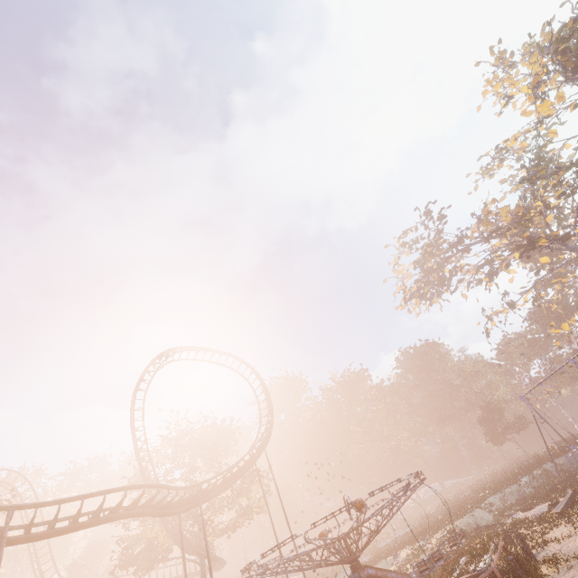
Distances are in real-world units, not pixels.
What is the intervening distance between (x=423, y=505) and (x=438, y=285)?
230ft

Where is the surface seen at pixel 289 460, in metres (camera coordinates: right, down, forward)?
(0.10, 38.75, 65.44)

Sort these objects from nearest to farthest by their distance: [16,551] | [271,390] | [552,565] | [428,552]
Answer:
[552,565] < [428,552] < [16,551] < [271,390]

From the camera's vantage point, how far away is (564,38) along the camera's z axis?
98.4ft

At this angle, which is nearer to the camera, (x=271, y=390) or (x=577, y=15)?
(x=577, y=15)

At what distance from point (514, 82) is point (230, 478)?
2042 inches

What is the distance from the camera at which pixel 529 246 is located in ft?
85.9

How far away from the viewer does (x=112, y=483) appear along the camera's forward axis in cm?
7506

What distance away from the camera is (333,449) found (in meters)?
66.8

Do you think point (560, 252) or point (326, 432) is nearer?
point (560, 252)

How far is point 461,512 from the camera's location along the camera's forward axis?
26.2 m

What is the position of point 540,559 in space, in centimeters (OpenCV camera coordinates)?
(913, 982, 1049)

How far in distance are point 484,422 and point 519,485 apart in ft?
71.0

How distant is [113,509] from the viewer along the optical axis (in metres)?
15.5

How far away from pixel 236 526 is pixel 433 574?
26.6 meters

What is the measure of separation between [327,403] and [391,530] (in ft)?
93.4

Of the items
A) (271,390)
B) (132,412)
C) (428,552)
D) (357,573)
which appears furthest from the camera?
(271,390)

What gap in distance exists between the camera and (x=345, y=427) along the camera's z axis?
68.5 meters

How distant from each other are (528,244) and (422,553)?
89.9 feet

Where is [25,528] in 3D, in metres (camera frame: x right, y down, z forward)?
(-12.59, 11.47, 13.82)

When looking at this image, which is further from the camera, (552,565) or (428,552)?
(428,552)

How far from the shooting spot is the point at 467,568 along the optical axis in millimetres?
13430

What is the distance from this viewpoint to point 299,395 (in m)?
78.8
